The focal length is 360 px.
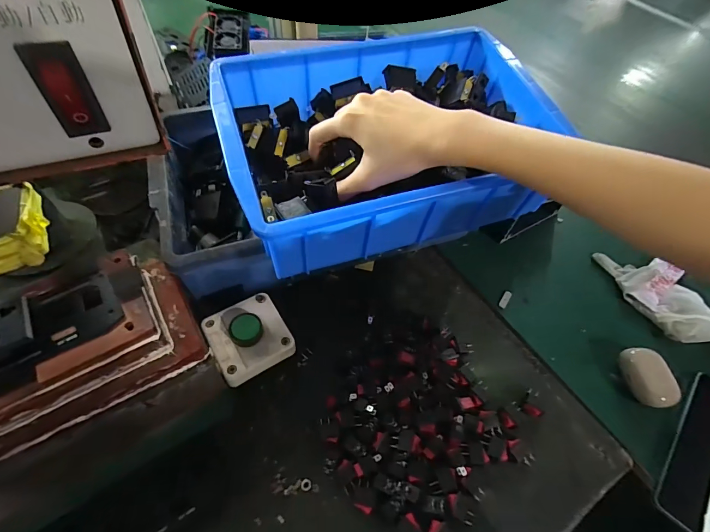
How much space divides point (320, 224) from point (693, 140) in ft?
4.86

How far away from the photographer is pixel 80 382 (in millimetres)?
256

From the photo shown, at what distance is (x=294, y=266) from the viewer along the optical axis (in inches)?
11.83

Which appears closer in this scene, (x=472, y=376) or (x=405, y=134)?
(x=405, y=134)

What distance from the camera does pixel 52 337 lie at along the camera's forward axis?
0.25 metres

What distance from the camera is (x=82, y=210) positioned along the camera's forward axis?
1.255 ft

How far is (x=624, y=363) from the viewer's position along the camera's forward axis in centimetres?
38.3

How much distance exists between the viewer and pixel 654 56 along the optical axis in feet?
3.48

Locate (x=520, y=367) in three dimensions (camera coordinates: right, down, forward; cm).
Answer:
(17.7, 10.8, 38.0)

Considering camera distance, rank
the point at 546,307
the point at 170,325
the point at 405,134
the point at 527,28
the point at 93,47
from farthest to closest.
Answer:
the point at 527,28
the point at 546,307
the point at 170,325
the point at 405,134
the point at 93,47

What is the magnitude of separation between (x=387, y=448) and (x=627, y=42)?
1385mm

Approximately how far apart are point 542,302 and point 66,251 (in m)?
0.53

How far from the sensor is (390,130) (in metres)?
0.27

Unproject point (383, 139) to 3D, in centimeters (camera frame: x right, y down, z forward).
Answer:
(2.2, -9.8, 27.4)

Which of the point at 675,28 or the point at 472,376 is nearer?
the point at 472,376

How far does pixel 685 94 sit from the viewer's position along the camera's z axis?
3.784 ft

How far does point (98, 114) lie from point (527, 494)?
1.314ft

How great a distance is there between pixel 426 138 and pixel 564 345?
296 millimetres

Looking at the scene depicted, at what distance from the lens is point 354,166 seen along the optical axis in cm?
30.4

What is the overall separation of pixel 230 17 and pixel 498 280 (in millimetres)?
561

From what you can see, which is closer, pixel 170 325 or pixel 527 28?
pixel 170 325

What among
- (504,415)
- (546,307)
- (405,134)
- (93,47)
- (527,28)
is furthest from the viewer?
(527,28)

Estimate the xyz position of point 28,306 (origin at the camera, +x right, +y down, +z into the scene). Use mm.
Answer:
(-236, 29, 257)
